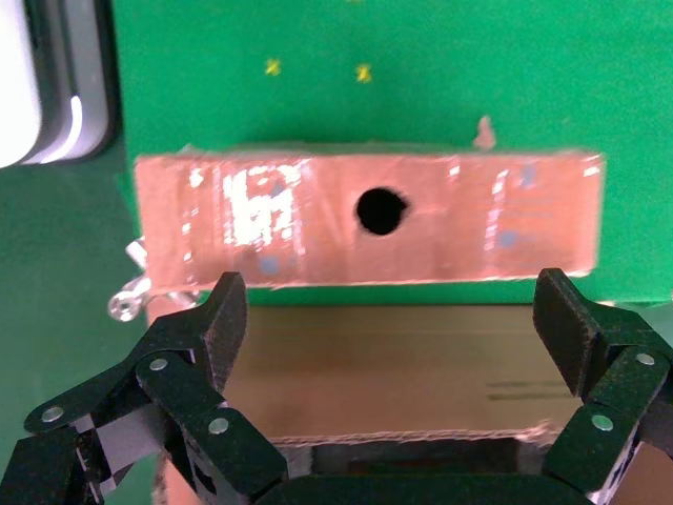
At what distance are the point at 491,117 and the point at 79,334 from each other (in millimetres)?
398

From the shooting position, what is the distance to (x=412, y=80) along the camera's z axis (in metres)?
0.354

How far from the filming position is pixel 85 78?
356mm

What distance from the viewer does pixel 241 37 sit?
35.4 cm

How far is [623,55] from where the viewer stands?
1.117ft

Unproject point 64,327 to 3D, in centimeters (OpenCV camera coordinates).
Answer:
(-24.0, 6.7, 41.6)

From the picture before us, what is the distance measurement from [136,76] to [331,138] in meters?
0.156

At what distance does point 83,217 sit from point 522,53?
377mm

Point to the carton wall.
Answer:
(388, 367)

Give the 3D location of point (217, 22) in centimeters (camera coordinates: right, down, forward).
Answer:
(-8.9, -17.3, 35.1)

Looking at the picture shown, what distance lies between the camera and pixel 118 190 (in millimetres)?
386

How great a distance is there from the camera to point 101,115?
36.8cm

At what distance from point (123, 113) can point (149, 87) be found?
32mm

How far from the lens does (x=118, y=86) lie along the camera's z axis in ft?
1.210

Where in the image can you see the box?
(504, 209)

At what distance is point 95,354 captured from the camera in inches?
16.58
